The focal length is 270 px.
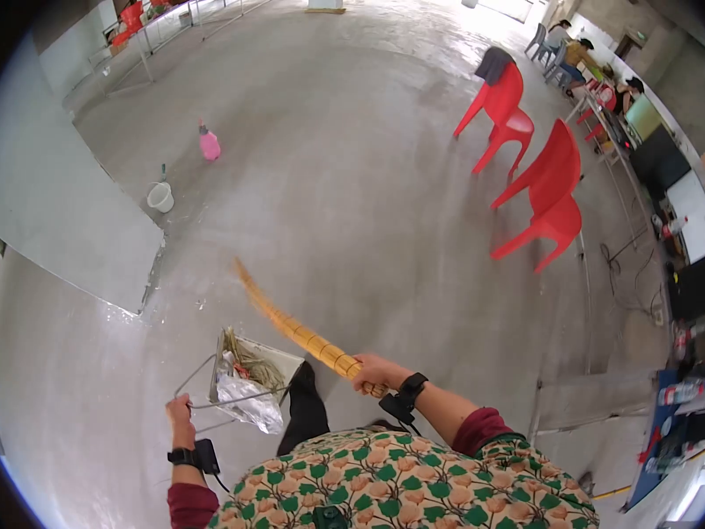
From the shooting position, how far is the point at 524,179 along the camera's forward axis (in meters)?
1.231

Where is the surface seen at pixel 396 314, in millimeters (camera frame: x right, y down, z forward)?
(208, 238, 1271)

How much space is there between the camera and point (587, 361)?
119.2 cm

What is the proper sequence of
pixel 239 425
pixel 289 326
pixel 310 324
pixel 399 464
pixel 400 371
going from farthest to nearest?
pixel 310 324 > pixel 239 425 > pixel 289 326 > pixel 400 371 > pixel 399 464

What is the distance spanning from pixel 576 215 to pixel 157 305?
2334 mm

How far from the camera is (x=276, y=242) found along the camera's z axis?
133.1cm

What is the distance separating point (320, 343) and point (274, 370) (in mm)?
504

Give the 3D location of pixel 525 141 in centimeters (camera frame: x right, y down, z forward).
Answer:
(109.8, -80.8, 135.9)

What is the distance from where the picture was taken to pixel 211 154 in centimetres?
150.9

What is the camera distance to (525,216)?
1488mm

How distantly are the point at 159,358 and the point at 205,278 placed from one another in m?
0.534

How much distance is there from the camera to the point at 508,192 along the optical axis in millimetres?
1367

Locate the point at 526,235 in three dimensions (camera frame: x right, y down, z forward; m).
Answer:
(0.875, -0.151, 1.162)

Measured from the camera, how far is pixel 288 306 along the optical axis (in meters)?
1.192

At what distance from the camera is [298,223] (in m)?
1.383

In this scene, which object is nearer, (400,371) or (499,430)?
(499,430)

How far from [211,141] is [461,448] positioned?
1879 mm

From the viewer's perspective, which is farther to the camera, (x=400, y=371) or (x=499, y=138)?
(x=499, y=138)

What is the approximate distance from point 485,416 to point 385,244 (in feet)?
3.747

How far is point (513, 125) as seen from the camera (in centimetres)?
127.5

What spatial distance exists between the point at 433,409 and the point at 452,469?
0.211 m

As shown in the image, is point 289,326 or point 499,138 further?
point 499,138

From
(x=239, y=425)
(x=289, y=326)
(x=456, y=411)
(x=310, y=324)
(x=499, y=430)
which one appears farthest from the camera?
(x=310, y=324)
